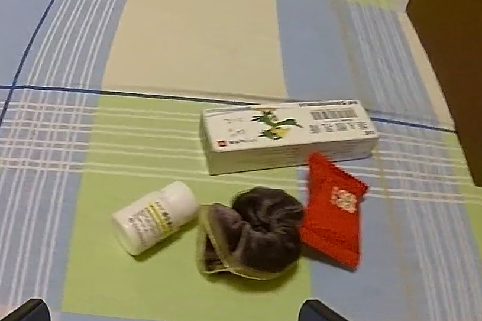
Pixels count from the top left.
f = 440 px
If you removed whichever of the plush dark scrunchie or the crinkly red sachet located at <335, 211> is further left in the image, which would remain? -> the crinkly red sachet
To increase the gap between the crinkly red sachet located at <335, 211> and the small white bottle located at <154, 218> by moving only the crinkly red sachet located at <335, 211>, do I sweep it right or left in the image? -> right
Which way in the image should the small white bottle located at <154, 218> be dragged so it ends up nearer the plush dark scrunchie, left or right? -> right
